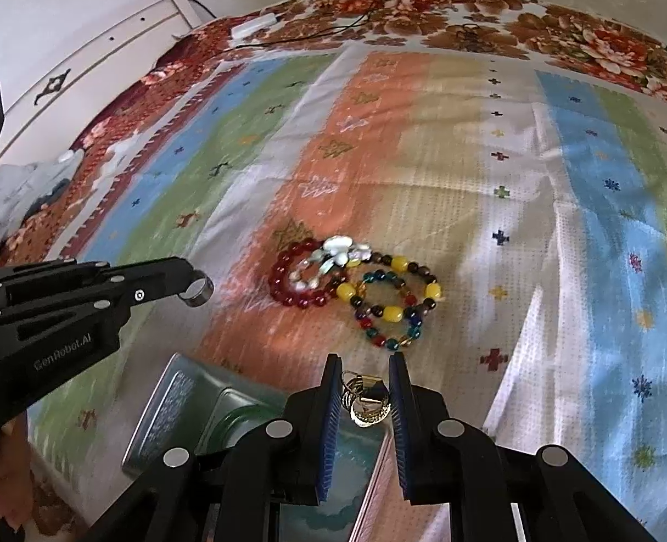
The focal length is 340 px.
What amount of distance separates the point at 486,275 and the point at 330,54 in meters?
0.573

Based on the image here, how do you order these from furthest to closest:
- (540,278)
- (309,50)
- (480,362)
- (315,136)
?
(309,50)
(315,136)
(540,278)
(480,362)

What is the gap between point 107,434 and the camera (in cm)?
22.4

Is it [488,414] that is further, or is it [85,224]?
[85,224]

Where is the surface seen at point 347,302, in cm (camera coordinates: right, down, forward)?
(1.1, 2.5, 26.8)

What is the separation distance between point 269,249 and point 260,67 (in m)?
0.527

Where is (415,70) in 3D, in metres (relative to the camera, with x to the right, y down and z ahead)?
(0.128, -0.338, 0.483)

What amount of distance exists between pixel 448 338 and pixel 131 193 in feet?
1.544

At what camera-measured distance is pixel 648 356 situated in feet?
0.565

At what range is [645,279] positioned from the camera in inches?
8.05

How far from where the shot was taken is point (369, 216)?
1.022 feet

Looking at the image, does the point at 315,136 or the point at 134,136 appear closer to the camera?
the point at 315,136

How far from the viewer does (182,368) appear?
0.630 feet

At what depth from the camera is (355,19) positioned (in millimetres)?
682

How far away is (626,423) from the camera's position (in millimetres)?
153

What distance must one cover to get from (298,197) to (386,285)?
144 mm

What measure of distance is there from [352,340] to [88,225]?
0.458 m

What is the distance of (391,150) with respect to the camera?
0.363 metres

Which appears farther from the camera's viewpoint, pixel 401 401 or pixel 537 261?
pixel 537 261

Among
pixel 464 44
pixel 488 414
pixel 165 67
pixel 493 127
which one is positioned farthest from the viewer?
pixel 165 67

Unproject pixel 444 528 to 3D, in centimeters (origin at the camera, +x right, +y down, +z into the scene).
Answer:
(6.1, 15.1, 14.7)

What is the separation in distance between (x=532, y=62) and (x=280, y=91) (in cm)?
47.8

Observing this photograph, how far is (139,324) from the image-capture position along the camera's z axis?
284 millimetres
